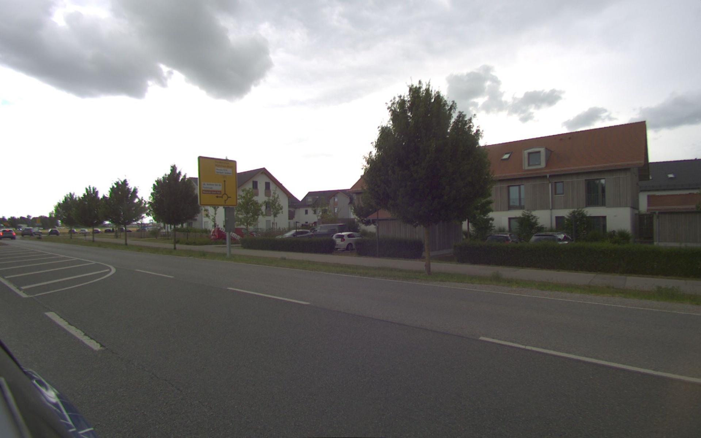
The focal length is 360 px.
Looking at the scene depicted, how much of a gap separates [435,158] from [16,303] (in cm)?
1147

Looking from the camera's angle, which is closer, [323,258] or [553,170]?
[323,258]

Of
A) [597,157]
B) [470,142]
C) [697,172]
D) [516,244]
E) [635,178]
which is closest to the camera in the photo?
[470,142]

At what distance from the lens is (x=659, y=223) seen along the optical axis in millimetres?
26200

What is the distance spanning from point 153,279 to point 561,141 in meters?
35.7

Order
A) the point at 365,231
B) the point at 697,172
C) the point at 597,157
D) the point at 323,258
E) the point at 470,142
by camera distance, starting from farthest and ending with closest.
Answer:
the point at 697,172 → the point at 365,231 → the point at 597,157 → the point at 323,258 → the point at 470,142

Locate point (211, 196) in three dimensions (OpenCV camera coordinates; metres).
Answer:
(-7.87, -1.19, 21.41)

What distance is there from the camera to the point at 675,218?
25.7 m

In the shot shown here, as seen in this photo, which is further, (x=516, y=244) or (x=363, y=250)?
(x=363, y=250)

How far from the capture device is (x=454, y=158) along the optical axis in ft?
41.2

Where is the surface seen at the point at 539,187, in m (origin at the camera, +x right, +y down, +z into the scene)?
(16.73, -2.50, 31.32)

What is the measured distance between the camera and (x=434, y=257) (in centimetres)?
2243

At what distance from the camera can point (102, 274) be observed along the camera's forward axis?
38.4 feet

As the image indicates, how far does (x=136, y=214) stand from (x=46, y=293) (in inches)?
1321

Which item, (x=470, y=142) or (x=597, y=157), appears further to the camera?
(x=597, y=157)

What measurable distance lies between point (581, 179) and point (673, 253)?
17.4 meters

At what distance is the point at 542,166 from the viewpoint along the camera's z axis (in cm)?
3132

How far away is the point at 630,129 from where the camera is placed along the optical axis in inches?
1204

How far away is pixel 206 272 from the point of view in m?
12.4

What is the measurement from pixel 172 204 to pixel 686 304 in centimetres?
3042

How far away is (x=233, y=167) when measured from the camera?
2256 centimetres

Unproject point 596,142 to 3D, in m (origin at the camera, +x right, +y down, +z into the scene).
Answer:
(21.45, -6.23, 31.15)

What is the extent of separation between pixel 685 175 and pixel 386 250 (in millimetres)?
50220
